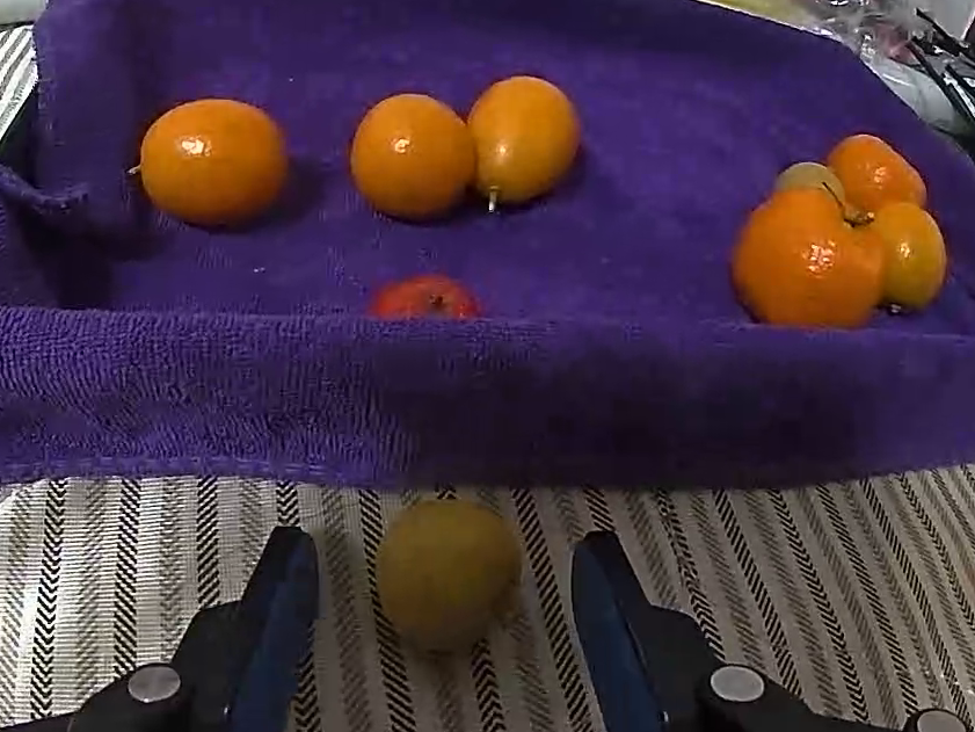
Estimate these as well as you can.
- Toward the purple towel at column 34, row 323 in the image: is the yellow-green fruit at column 445, row 553 moved up or down?
(A) up (B) down
- (A) up
- in the photo, does the small red fruit at column 433, row 297 have to go down or up to get to the yellow-green fruit at column 445, row 553?
(A) up (B) down
- (B) down
- What horizontal direction, left or right, takes the purple towel at column 34, row 323 to the small red fruit at column 433, row 297 in this picture?
(A) right (B) left
- (A) right
- Across the image, toward the purple towel at column 34, row 323, which way does the yellow-green fruit at column 445, row 553 need to go? Left or right?
(A) right (B) left
- (B) left
- Would the yellow-green fruit at column 445, row 553 be too wide for fingers opened to 4 centimeters?
(A) No (B) Yes
- (A) No
